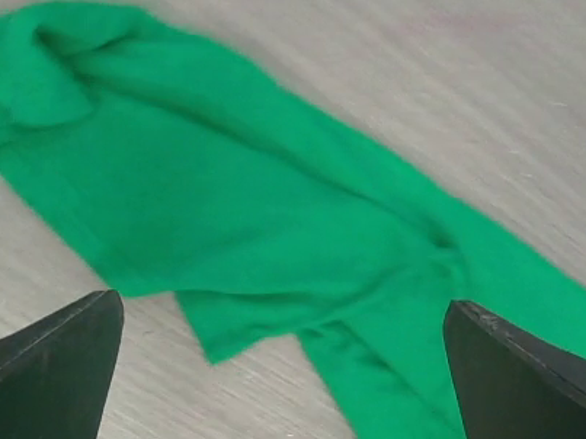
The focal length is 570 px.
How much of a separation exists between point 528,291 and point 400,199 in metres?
0.123

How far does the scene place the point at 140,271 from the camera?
0.375 metres

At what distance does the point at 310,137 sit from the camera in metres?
0.393

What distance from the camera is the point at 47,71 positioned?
1.099 ft

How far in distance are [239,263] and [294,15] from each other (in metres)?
0.180

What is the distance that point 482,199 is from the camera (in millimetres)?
436

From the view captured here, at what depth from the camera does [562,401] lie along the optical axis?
85mm

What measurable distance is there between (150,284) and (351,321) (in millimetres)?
139

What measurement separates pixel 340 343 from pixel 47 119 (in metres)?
0.242

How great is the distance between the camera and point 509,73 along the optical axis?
1.459 ft

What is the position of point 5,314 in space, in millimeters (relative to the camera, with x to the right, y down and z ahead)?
(-184, 61, 359)

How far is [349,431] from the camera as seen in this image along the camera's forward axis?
40.7 cm

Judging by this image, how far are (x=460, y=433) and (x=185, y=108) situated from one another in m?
0.303

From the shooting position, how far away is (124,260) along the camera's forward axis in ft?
1.225

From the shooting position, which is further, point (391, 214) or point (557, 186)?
point (557, 186)

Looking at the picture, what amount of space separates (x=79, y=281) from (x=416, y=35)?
0.976ft

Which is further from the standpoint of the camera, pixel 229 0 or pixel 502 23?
pixel 502 23

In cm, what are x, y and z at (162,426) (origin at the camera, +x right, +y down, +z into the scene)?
(-8.8, 14.0, 37.8)

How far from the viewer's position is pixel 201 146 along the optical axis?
384 mm

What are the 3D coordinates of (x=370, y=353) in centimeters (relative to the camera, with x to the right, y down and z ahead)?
(5.5, 9.6, 40.2)

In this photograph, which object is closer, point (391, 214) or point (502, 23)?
point (391, 214)
